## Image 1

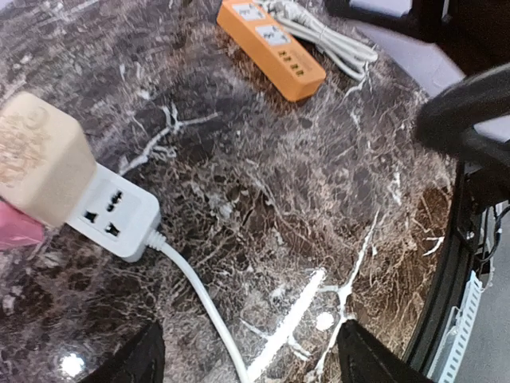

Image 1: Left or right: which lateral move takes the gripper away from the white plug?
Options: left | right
right
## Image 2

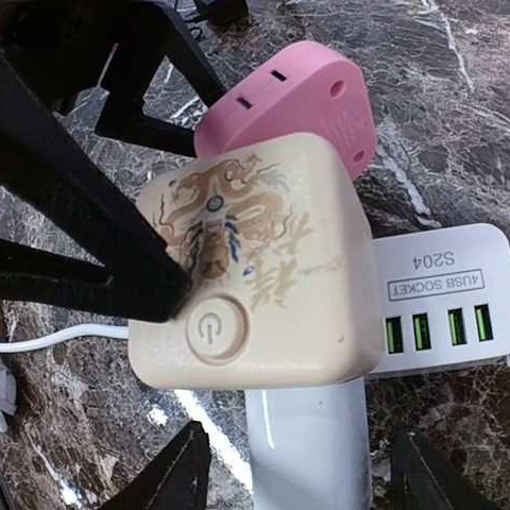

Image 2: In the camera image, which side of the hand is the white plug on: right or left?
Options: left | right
right
